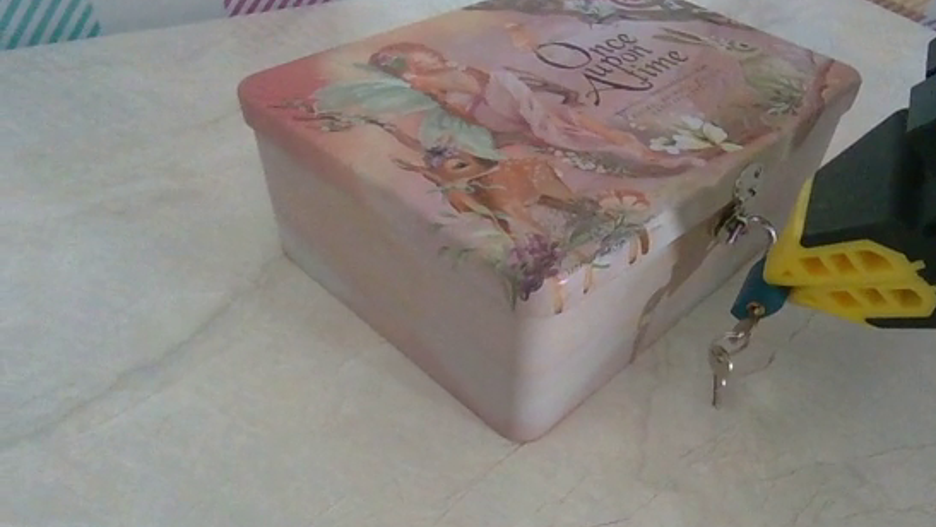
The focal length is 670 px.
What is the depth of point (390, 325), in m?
0.291
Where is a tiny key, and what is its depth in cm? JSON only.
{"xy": [722, 365], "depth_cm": 29.7}
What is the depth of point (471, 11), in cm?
34.3
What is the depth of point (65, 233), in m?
0.332
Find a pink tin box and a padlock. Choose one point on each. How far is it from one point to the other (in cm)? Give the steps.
Pink tin box: at (514, 163), depth ≈ 25.2 cm
Padlock: at (748, 300), depth ≈ 26.5 cm
Offset in the image plane ≈ 10.5 cm
Depth offset = 26.5 - 25.2 = 1.3 cm
Total distance = √(offset in the image plane² + depth offset²) = √(10.5² + 1.3²) = 10.6 cm
